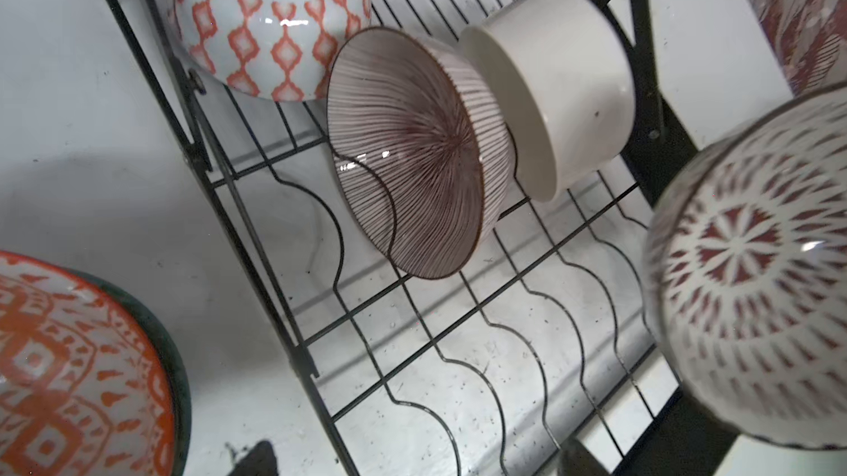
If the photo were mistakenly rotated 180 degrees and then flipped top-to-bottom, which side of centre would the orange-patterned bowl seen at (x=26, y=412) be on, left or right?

Right.

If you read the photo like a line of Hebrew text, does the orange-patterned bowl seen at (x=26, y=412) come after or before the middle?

After.

